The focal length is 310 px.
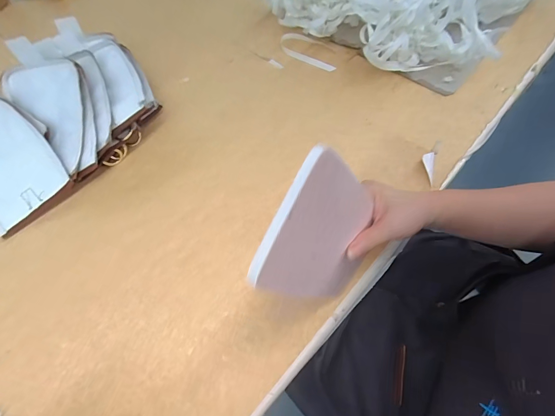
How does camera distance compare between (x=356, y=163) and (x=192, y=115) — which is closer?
(x=356, y=163)

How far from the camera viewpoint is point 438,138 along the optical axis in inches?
16.81

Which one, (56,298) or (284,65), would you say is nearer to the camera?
(56,298)

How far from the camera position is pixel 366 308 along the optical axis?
0.448 metres

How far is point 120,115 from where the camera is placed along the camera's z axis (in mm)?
442

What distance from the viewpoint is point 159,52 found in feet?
1.909

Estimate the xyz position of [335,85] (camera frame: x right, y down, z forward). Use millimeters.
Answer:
(93, -197, 503)

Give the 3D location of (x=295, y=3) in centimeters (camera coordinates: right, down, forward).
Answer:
(2.9, -33.6, 51.2)

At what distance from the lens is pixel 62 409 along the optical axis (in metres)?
0.337

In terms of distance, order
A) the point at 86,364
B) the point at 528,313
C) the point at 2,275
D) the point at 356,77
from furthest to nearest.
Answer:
the point at 356,77
the point at 2,275
the point at 86,364
the point at 528,313

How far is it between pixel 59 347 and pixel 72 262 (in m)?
0.101

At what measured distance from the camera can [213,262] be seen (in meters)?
0.395

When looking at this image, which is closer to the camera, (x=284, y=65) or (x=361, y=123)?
(x=361, y=123)

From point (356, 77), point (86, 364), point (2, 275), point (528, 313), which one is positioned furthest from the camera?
point (356, 77)

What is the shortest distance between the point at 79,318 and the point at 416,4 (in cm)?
58.8

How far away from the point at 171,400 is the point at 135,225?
0.708 feet

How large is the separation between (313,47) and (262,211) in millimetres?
310

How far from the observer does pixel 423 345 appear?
35.7 cm

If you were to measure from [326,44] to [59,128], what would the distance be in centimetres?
43.7

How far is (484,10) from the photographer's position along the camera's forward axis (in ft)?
1.591

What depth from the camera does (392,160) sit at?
42.7 cm

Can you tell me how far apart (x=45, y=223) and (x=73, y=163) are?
91 millimetres

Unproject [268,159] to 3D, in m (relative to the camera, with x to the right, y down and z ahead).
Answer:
(-0.013, -0.071, 0.457)
